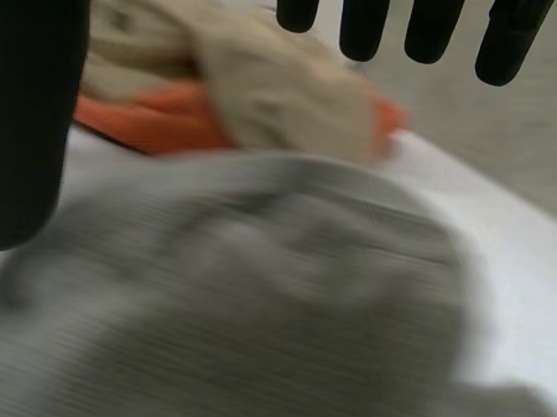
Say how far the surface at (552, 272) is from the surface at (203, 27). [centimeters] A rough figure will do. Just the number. 40
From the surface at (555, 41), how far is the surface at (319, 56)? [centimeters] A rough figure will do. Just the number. 33
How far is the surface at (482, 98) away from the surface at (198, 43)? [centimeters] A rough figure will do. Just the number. 47
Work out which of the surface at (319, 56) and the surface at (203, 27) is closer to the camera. surface at (203, 27)
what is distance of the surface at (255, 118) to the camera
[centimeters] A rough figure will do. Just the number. 42
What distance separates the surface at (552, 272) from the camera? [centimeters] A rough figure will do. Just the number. 48
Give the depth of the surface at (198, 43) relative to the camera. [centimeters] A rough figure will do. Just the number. 42
